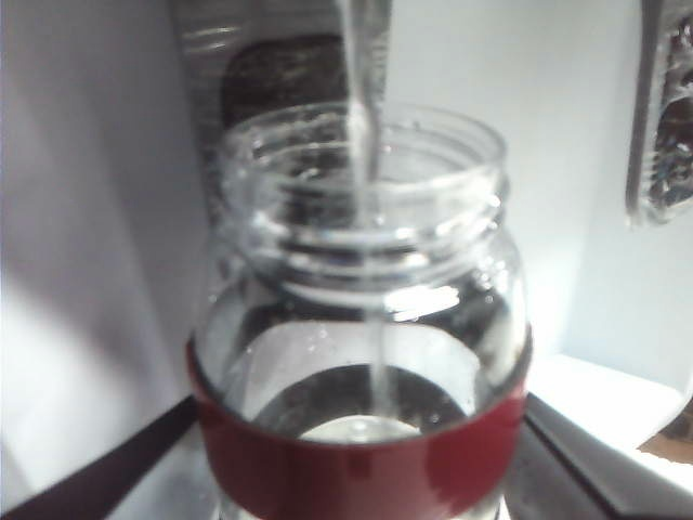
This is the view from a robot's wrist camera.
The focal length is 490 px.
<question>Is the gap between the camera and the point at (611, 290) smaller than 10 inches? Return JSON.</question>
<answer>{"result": true}</answer>
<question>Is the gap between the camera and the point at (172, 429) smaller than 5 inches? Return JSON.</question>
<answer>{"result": true}</answer>
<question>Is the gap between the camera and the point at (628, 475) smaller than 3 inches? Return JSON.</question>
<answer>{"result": true}</answer>
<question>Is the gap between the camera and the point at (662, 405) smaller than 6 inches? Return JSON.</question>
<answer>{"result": false}</answer>
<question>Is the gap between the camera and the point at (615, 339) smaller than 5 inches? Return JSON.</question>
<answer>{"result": false}</answer>
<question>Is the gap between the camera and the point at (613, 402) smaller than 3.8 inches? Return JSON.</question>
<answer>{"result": false}</answer>
